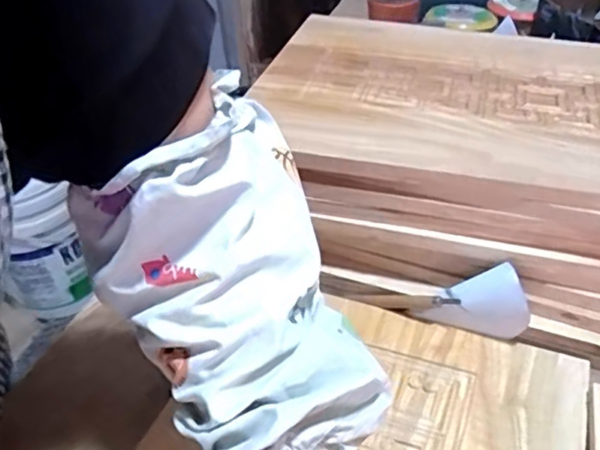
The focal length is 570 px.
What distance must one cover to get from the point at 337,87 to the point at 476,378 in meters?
0.318

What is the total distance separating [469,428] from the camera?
42.9cm

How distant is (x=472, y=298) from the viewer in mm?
491

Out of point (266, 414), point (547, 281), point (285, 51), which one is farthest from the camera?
point (285, 51)

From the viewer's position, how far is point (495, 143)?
0.502 m

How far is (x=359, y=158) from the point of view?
49.4 cm

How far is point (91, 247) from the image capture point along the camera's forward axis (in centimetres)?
32.6

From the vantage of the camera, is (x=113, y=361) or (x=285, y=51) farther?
(x=285, y=51)

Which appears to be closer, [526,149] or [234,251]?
[234,251]

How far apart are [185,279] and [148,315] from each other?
0.105 ft

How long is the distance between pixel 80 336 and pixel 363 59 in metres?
0.413

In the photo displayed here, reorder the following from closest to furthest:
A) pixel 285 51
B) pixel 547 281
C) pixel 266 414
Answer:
pixel 266 414
pixel 547 281
pixel 285 51

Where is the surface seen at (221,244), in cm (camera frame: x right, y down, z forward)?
(-3.9, 1.1, 30.2)

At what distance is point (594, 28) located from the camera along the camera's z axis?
0.794 metres

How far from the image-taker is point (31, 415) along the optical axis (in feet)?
1.616

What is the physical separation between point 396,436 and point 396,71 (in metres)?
0.383

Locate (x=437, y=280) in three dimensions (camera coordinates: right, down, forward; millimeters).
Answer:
(132, 54, 530)

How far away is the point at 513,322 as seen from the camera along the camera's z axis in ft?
1.544

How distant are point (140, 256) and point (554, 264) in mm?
346

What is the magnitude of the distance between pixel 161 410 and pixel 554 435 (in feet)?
1.049

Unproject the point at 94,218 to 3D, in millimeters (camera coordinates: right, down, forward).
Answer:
(-105, -1, 314)

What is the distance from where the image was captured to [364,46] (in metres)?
0.684
